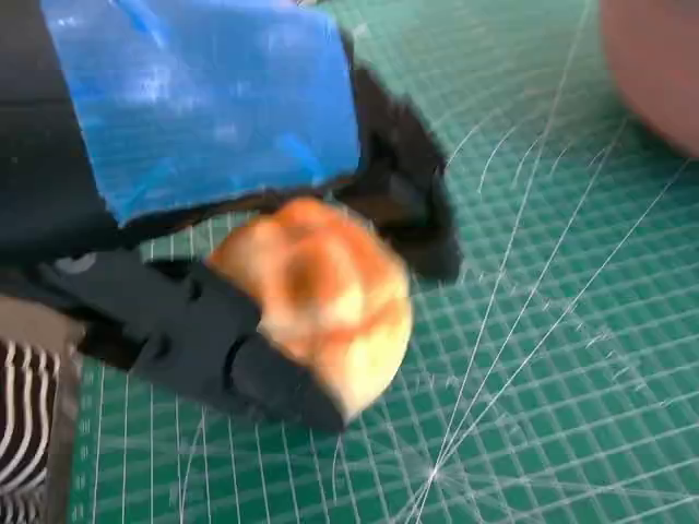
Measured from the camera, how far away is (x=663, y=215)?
0.204m

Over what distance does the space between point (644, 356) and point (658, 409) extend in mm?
21

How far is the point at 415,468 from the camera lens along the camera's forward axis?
5.84 inches

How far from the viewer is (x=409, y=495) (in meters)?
0.144

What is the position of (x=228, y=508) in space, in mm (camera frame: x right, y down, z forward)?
(-41, 83, 145)

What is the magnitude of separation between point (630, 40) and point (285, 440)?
22.6 cm

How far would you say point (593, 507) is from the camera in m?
0.139

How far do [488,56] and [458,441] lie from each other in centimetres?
25.0

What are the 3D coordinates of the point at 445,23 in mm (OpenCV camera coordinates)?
(71, -177, 311)

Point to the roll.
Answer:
(317, 300)

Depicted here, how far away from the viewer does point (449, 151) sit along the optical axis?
0.237 metres

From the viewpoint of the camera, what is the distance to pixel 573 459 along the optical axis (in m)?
0.147

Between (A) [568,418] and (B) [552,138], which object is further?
(B) [552,138]

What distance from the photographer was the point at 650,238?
197 mm

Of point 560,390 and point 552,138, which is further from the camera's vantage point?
point 552,138

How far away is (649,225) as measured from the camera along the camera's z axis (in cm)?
20.1

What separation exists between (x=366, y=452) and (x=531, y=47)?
28.1 cm

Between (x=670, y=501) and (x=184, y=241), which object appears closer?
(x=670, y=501)
